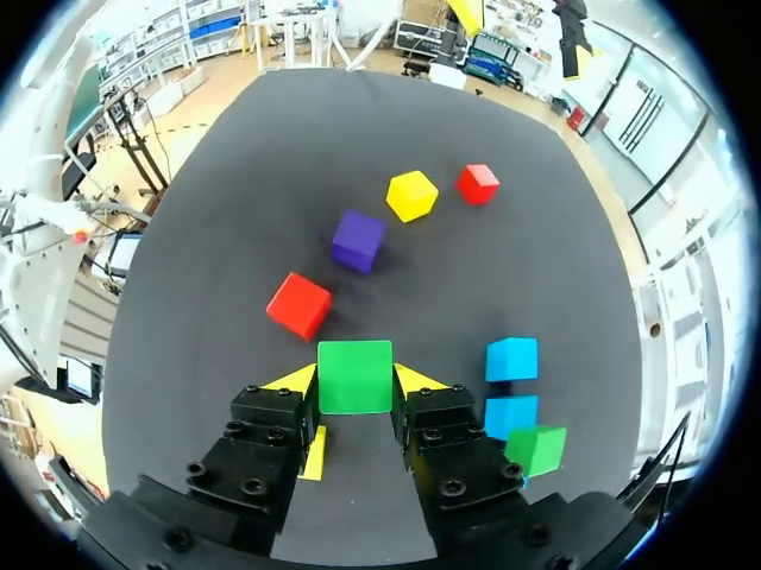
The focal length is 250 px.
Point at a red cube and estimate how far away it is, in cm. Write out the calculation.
Location: (299, 304)
Edge pixels: (286, 328), (314, 282)
Size in the image = sqrt((314 - 286)^2 + (328 - 282)^2) = 54 px
Physical size: about 3.3 cm
Depth = focal length * physical size / size in the image = 250 * 3.3 / 54 = 15.3 cm
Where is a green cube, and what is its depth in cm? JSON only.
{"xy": [354, 375], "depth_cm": 9.5}
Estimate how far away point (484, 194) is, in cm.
22.3
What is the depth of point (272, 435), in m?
0.06
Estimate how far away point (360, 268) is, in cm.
18.7
